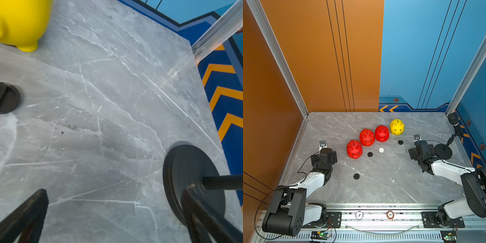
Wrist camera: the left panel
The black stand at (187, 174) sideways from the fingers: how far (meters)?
Right 0.108 meters
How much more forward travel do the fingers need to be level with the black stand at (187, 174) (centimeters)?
About 8.5 centimeters
